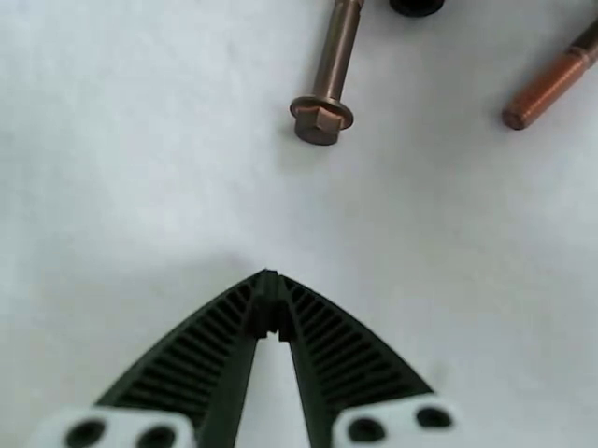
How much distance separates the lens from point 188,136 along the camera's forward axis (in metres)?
0.145

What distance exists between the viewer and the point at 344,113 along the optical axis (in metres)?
0.130

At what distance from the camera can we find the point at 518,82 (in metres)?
0.143

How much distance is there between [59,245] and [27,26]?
81 millimetres

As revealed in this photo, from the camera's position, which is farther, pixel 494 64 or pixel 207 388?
pixel 494 64

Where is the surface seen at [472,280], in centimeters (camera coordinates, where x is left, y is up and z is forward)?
(-5.5, -1.8, 13.5)

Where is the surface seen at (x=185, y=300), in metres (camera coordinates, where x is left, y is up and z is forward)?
(0.037, -0.025, 0.138)

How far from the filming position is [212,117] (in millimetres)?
145

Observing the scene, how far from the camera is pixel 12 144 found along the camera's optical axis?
0.147m

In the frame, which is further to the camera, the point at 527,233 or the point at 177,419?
the point at 527,233

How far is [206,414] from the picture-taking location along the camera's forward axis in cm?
7.9

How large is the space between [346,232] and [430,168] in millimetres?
35

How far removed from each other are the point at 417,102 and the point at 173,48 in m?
0.087

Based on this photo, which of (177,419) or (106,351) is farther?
(106,351)

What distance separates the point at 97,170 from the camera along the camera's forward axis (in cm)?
14.5

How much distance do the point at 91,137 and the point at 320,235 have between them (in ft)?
0.282

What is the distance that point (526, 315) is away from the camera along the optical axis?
132 millimetres

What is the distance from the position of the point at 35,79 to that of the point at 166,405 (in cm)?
12.9

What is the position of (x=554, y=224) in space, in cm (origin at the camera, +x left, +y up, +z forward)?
(-8.2, 0.0, 13.7)

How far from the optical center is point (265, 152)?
0.143m

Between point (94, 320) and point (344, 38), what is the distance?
0.123 meters
